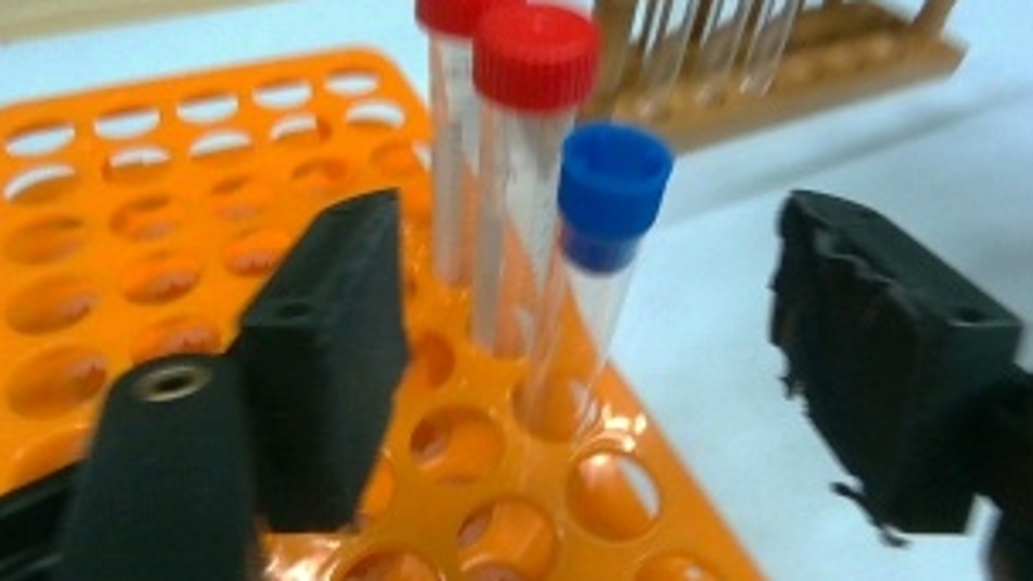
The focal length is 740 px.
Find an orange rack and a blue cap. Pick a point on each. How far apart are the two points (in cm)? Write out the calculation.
Orange rack: at (151, 185), depth ≈ 19.4 cm
Blue cap: at (616, 154), depth ≈ 11.0 cm
Offset in the image plane ≈ 11.2 cm
Depth offset = 19.4 - 11.0 = 8.4 cm
Straight-line distance = √(offset in the image plane² + depth offset²) = √(11.2² + 8.4²) = 14.0 cm
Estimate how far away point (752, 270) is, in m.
0.261
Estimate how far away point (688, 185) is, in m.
0.294
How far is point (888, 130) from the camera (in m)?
0.337
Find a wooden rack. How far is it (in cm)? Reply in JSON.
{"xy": [861, 49], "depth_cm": 36.4}
